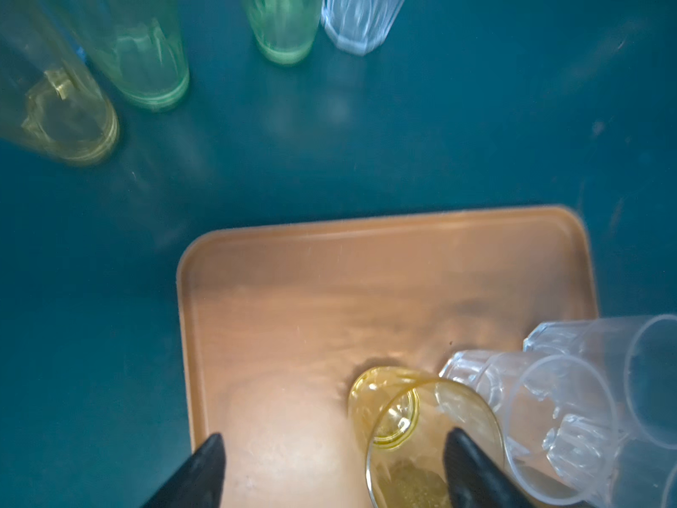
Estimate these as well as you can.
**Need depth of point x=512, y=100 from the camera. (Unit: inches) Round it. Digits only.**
12

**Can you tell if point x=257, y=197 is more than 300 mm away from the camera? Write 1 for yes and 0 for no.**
0

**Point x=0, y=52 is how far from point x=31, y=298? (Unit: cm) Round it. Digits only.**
15

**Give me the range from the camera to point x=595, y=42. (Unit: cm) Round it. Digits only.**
35

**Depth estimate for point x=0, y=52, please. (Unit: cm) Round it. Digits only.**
13

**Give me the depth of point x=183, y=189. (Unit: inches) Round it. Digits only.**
9

